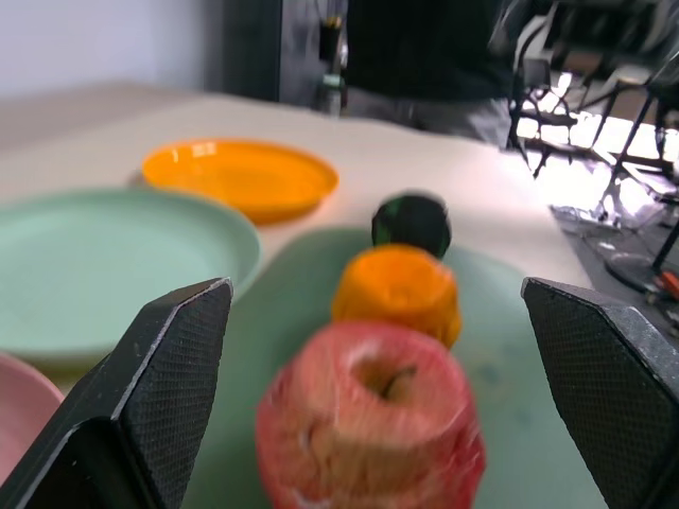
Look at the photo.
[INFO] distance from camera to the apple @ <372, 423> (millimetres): 120
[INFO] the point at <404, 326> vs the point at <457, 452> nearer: point at <457, 452>
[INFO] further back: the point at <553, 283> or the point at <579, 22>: point at <579, 22>
